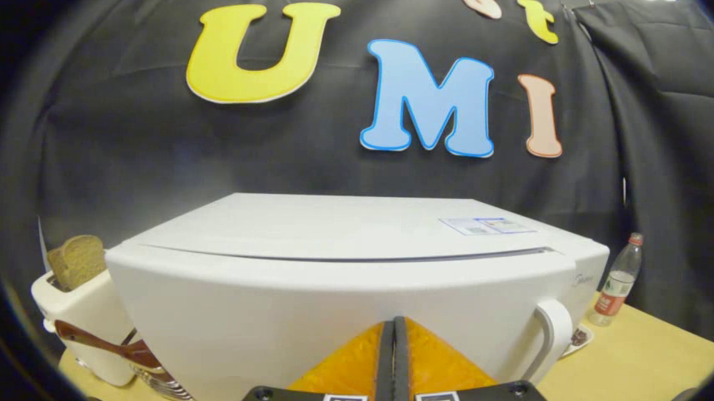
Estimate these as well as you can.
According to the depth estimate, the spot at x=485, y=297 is 138 millimetres from the camera.
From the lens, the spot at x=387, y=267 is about 148 millimetres away.
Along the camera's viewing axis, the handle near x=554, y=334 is 116 millimetres out.
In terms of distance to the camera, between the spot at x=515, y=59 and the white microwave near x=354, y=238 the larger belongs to the spot at x=515, y=59.
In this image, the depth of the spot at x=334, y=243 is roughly 188 millimetres.
